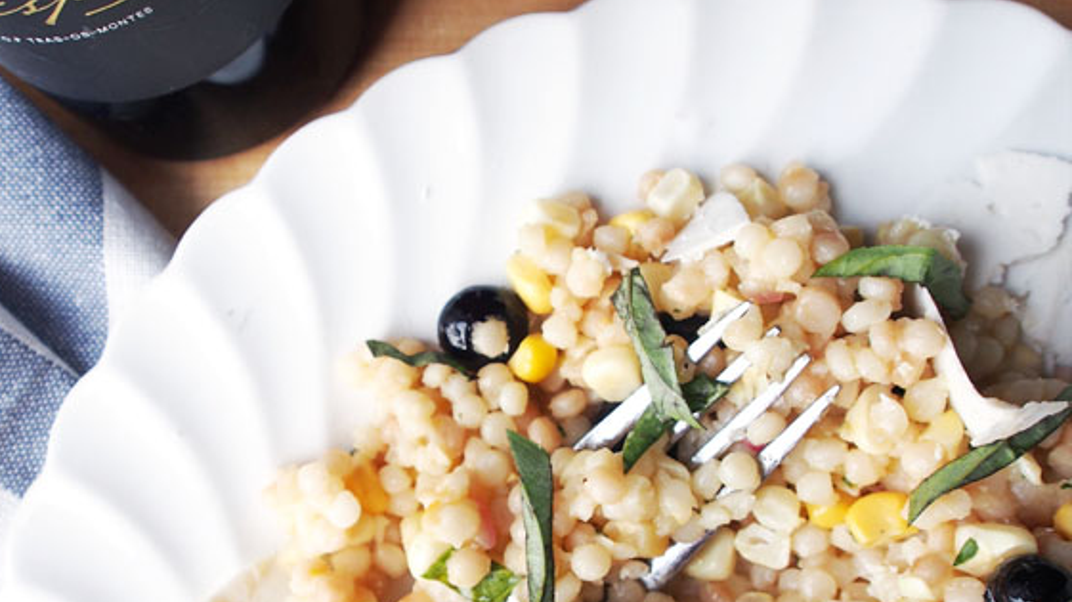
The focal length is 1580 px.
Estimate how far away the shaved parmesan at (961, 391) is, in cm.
25.6
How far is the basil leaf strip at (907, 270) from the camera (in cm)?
26.9
